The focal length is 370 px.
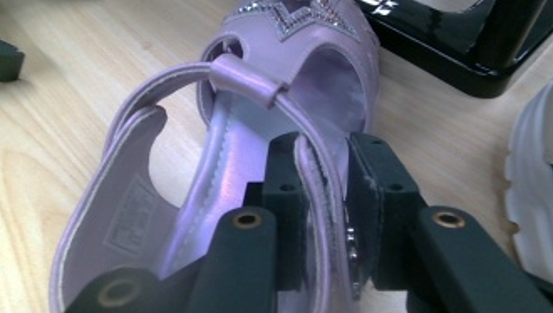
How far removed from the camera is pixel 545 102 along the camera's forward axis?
12.0cm

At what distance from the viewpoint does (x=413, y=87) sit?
6.49 inches

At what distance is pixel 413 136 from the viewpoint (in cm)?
15.0

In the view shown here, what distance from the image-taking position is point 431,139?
148mm

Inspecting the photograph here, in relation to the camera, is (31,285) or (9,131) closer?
(31,285)

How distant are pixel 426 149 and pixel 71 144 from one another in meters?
0.152

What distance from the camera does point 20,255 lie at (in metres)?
0.135

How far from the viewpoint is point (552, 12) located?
6.63 inches

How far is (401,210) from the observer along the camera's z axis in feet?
0.238

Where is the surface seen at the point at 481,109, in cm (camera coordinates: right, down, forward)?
(9.0, -2.1, 15.4)

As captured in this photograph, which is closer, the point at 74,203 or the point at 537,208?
the point at 537,208

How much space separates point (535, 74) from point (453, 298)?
0.158 meters

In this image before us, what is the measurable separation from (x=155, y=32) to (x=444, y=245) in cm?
19.4

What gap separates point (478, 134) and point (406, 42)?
5.5cm

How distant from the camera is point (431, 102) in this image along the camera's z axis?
0.159 meters

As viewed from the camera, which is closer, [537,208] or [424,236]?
[424,236]

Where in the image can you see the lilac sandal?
(215,184)

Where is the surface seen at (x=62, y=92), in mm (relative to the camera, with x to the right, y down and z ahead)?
(-105, -32, 183)
